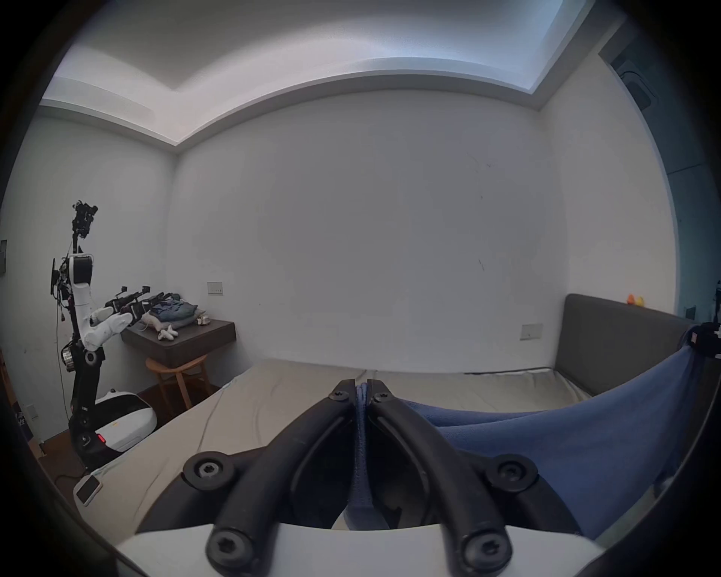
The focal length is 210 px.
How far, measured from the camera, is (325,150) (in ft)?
3.662

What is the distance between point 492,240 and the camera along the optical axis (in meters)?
1.026

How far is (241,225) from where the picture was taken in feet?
4.128

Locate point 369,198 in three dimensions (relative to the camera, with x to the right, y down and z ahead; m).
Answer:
(0.047, -0.505, 1.113)

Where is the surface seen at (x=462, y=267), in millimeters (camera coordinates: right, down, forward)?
(547, -118, 1072)

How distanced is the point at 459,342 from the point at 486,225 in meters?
0.672

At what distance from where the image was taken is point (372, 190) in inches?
43.49

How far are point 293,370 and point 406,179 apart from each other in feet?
4.172

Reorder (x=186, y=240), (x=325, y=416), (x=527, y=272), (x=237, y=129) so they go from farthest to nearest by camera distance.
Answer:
(x=186, y=240)
(x=237, y=129)
(x=527, y=272)
(x=325, y=416)

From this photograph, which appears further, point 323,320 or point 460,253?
point 323,320

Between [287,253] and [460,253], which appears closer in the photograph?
[460,253]

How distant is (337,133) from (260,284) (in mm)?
1068

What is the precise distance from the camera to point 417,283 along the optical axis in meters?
1.121

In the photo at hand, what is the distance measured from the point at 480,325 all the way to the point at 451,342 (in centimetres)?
19.2

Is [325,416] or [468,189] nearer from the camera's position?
[325,416]

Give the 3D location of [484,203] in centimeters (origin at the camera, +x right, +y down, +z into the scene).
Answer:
(69.1, -48.1, 101.1)

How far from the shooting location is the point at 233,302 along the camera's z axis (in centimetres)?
133.7

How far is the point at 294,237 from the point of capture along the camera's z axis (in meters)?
1.205

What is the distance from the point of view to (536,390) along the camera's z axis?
79.2 cm

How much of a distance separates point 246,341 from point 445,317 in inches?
51.72

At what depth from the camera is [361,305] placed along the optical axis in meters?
1.182

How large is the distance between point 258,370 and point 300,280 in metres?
0.605

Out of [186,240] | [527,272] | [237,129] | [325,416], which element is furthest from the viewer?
[186,240]
